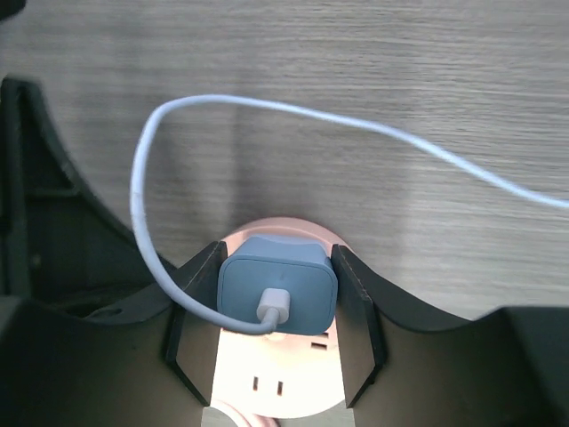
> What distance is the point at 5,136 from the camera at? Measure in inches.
About 4.0in.
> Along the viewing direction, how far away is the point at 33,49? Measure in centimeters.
About 21.3cm.
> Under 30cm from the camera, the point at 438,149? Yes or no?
Yes.
